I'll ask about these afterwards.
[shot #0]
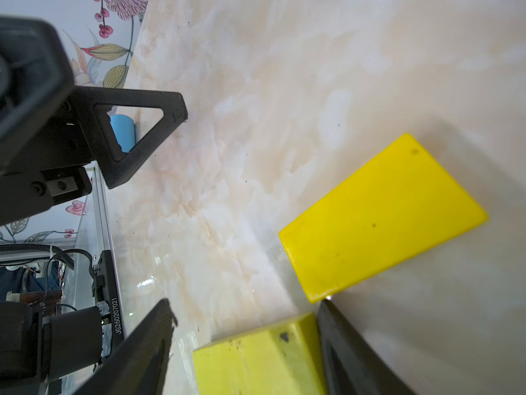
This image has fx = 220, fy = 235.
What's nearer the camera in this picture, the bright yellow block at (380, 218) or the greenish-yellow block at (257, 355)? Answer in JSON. {"estimate": "bright yellow block"}
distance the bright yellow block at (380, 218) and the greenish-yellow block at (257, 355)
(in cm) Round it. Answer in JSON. {"estimate_cm": 8}
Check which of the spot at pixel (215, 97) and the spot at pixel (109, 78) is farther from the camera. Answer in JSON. {"estimate": "spot at pixel (109, 78)"}
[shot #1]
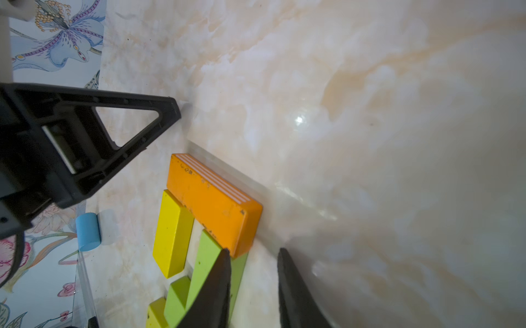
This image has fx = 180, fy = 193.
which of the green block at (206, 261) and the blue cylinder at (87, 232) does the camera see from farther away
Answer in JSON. {"estimate": "blue cylinder"}
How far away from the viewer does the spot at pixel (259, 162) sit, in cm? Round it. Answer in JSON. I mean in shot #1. {"estimate_cm": 11}
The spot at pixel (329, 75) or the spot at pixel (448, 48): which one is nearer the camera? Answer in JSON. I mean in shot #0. {"estimate": "spot at pixel (448, 48)"}
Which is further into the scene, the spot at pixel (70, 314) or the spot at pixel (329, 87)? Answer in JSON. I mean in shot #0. {"estimate": "spot at pixel (70, 314)"}
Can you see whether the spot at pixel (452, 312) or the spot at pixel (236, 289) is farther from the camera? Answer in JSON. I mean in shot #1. {"estimate": "spot at pixel (236, 289)"}
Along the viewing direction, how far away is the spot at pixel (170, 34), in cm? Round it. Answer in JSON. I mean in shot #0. {"estimate_cm": 23}
